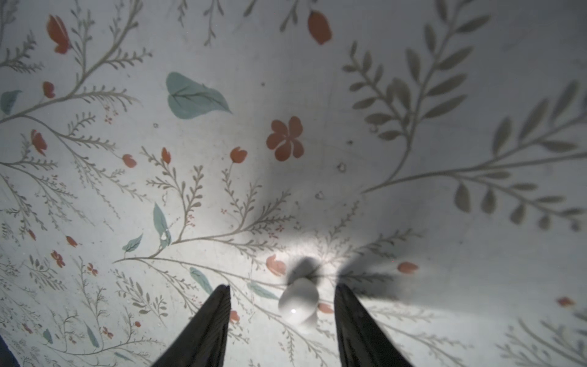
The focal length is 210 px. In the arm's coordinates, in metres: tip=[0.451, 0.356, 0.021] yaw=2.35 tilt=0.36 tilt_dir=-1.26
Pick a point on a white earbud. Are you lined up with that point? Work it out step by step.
White earbud: pixel (298, 300)
Going straight down, the gripper lands at: (285, 297)
Offset right in the picture: about 0.007 m
Offset up in the picture: about 0.001 m
Picture right, in the arm's axes = (cos(yaw), sin(yaw)) = (cos(2.35), sin(2.35)) = (-0.703, 0.711)
Picture up, in the arm's axes = (-sin(yaw), cos(yaw)) = (-0.711, -0.703)
Move = offset right * picture right + offset up * picture up = 0.007 * (-0.703, 0.711) + 0.001 * (-0.711, -0.703) = (-0.006, 0.004) m
New position = tip + move = (0.451, 0.356) + (-0.006, 0.004) = (0.445, 0.360) m
Distance to move = sqrt((-0.006)^2 + 0.004^2) = 0.007 m
Lined up (within 0.02 m)? 0.007 < 0.02, so yes
